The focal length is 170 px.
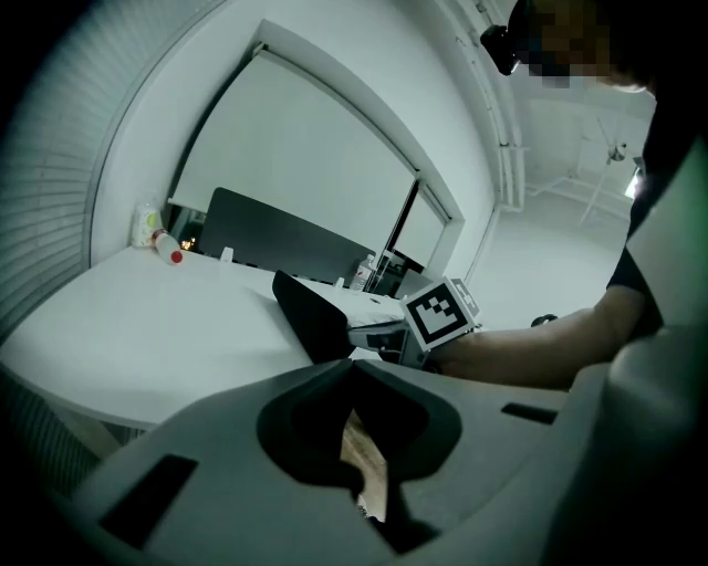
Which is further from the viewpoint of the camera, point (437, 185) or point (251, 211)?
point (437, 185)

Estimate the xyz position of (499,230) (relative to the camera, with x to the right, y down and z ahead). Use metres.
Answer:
(2.611, -0.901, 2.364)

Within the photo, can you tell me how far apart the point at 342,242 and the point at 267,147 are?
22.05 inches

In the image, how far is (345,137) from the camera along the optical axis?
73.8 cm

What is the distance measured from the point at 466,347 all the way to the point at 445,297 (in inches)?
2.77

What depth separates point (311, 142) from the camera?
0.662m

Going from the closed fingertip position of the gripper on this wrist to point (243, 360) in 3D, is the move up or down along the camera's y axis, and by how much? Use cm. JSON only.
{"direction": "down", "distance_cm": 7.7}

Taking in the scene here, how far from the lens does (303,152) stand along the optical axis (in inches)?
26.22

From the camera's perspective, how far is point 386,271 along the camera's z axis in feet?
4.861

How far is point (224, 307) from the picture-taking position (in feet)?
1.050

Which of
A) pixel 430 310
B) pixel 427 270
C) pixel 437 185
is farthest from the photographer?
pixel 427 270

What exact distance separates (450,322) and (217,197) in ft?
2.295

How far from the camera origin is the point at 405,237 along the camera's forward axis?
4.664 feet

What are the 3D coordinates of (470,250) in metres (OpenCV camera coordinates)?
(1.694, -0.440, 2.108)

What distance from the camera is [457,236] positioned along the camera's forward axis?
5.470 feet

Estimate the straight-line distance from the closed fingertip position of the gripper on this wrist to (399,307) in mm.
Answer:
970

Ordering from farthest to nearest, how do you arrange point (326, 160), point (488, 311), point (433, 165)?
point (488, 311)
point (433, 165)
point (326, 160)

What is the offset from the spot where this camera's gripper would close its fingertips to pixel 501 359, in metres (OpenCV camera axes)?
(0.166, 0.040, 0.037)

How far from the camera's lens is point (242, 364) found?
0.727ft

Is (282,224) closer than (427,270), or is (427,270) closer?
(282,224)

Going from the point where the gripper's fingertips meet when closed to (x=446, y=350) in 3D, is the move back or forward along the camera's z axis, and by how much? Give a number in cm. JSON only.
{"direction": "forward", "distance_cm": 7.4}

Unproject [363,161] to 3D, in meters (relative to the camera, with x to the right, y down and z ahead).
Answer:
(0.059, -0.696, 0.857)

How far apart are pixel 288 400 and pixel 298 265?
27.34 inches

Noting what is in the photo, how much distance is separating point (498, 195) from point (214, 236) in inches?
143.70

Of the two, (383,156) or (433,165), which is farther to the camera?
(433,165)

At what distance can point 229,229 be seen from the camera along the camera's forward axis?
49.8cm

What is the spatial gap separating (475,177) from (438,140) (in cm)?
93.5
